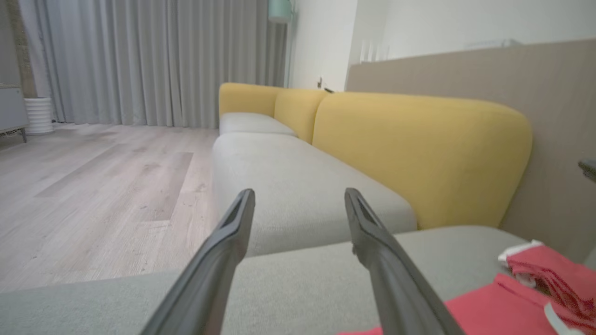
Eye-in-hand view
### What depth would a depth sensor at the camera report for the spot at pixel (284, 238) (cm)? Use a full sentence.
In camera coordinates, the spot at pixel (284, 238) has a depth of 53.4 centimetres.

### So how far away from us is the spot at pixel (76, 20) in this picture (cm)? Use a full sentence.
The spot at pixel (76, 20) is at a depth of 247.4 centimetres.

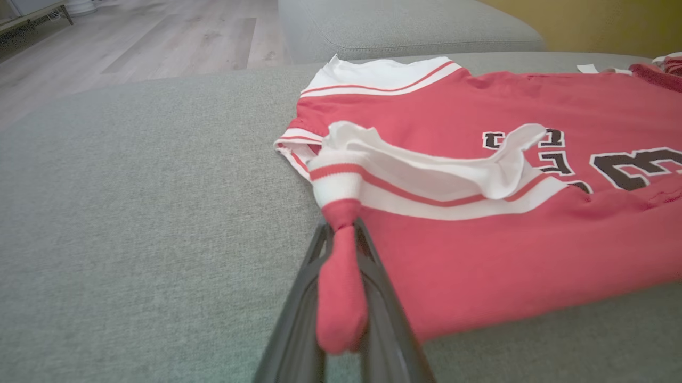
### What depth would a depth sensor at the camera report for the spot at pixel (253, 96) (cm)? Use a full sentence.
In camera coordinates, the spot at pixel (253, 96) has a depth of 25.4 centimetres.

### So how far away from us is the spot at pixel (109, 65) in this picture (cm)? Use a full sentence.
The spot at pixel (109, 65) is at a depth of 129.2 centimetres.

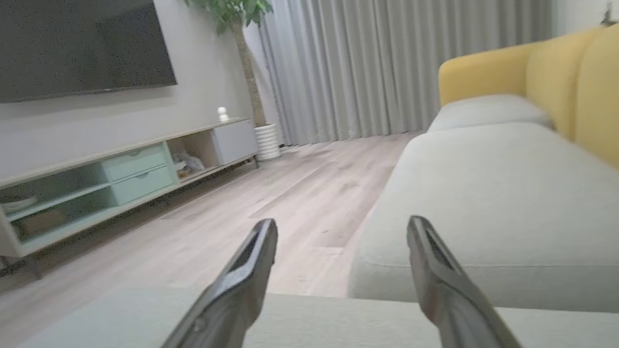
### What depth would a depth sensor at the camera report for the spot at pixel (214, 157) (cm)? Use a full sentence.
In camera coordinates, the spot at pixel (214, 157) has a depth of 278.4 centimetres.

### So how far away from us is the spot at pixel (432, 72) in this picture (cm)? Use a full sentence.
The spot at pixel (432, 72) is at a depth of 330.3 centimetres.

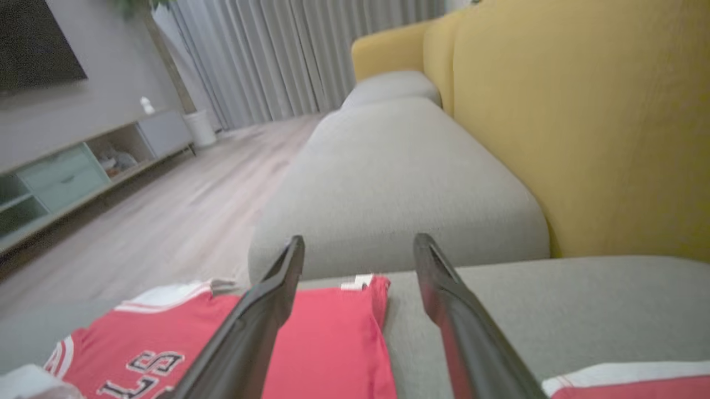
### What depth would a depth sensor at the camera report for the spot at pixel (650, 119) (cm)? Use a full sentence.
In camera coordinates, the spot at pixel (650, 119) has a depth of 28.9 centimetres.

### So how far away from us is the spot at pixel (60, 172) in this picture (cm)? Use a full sentence.
The spot at pixel (60, 172) is at a depth of 160.9 centimetres.

